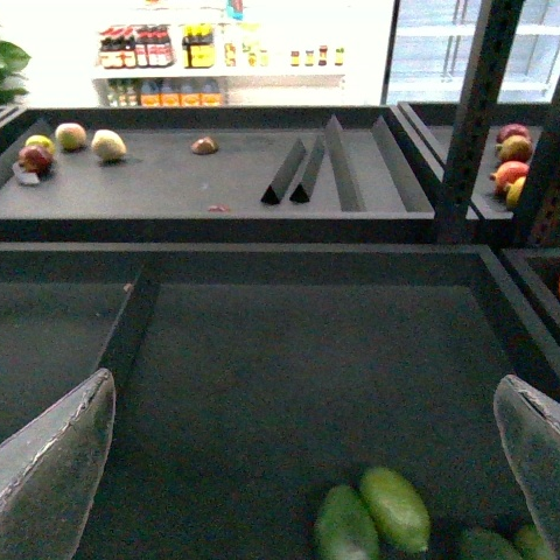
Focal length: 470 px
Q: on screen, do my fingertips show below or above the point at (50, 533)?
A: above
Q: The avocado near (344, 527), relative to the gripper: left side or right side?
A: right
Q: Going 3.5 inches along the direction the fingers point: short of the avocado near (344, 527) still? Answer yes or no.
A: yes
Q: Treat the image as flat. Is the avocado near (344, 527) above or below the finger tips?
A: below
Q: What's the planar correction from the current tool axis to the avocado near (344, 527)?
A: right: 2.6 inches; down: 13.9 inches
